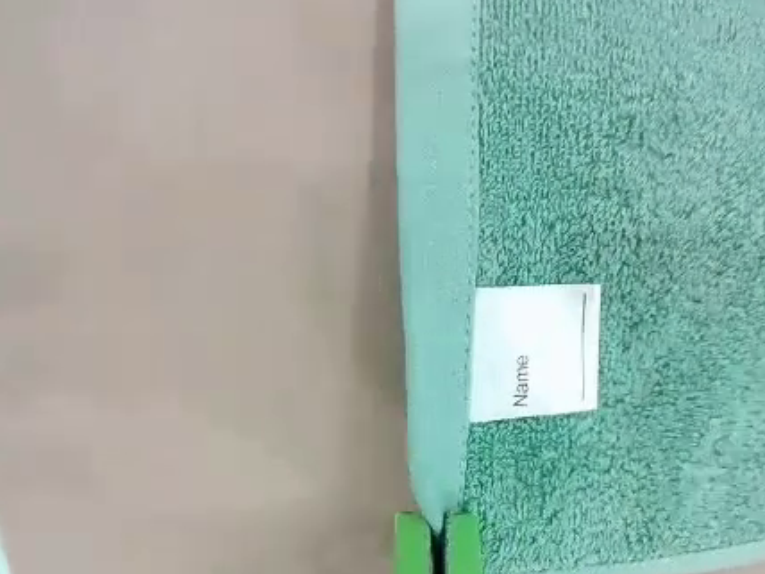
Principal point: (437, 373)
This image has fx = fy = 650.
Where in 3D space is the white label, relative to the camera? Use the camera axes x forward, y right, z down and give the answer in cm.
15.2, 2.3, -0.5

